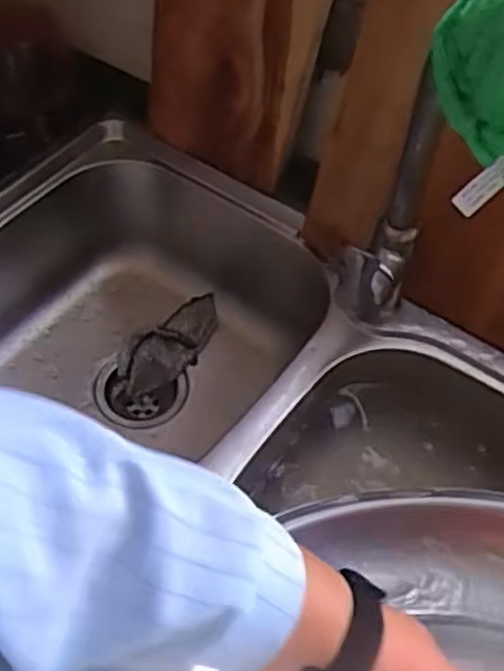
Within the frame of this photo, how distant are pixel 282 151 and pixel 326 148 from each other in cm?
10.0

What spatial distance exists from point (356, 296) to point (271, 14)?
282mm

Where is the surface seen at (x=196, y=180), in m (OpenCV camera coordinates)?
(-0.065, -0.180, 0.848)

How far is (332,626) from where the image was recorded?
0.38m

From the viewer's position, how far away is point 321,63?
73.4 cm

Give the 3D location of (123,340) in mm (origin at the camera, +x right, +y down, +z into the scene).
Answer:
(-162, 6, 911)

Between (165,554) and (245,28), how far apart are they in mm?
555

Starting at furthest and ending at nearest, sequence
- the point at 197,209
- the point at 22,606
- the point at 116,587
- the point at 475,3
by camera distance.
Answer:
the point at 197,209 > the point at 475,3 > the point at 116,587 > the point at 22,606

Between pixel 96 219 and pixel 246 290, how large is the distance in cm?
21.0

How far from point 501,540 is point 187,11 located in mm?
552

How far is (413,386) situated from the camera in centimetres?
73.3

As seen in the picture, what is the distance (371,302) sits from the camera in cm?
64.0

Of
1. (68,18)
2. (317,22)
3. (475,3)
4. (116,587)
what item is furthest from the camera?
(68,18)

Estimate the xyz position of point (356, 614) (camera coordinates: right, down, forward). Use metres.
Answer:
(0.053, 0.144, 0.390)

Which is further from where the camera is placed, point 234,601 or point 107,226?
point 107,226

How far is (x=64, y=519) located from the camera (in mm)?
294

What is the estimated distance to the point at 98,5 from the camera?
3.978ft

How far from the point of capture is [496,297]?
27.17 inches

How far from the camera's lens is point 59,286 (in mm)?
950

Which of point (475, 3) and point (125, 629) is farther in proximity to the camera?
point (475, 3)

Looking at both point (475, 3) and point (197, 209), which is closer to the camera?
point (475, 3)

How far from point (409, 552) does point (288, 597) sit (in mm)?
256

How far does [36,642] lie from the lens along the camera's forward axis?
0.976ft
